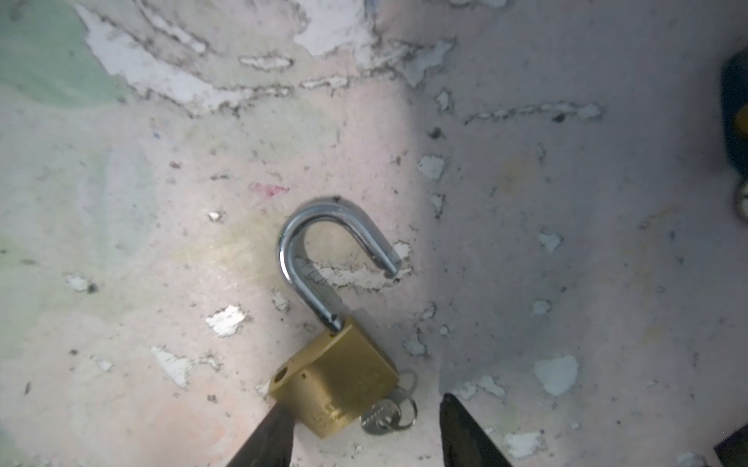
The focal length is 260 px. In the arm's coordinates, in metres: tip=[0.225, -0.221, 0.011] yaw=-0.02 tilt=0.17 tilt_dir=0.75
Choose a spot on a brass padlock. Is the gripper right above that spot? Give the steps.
Brass padlock: pixel (340, 384)
Where the gripper would land: (361, 407)
Gap right in the image ≈ -0.008 m
Gap up in the image ≈ 0.014 m
Image right, in the arm's axes = (cos(yaw), sin(yaw)) = (cos(-0.02), sin(-0.02)) = (1.000, -0.020)
Image up, in the arm's axes = (-sin(yaw), cos(yaw)) = (0.020, 1.000)
Move = gap right * image right + gap up * image up = -0.008 * (1.000, -0.020) + 0.014 * (0.020, 1.000) = (-0.008, 0.014) m
Target = tip + move = (0.225, -0.221) + (-0.008, 0.014) = (0.217, -0.207) m
Length of the move = sqrt((-0.008)^2 + 0.014^2) = 0.016 m
Lined up (within 0.02 m)? 0.016 < 0.02, so yes
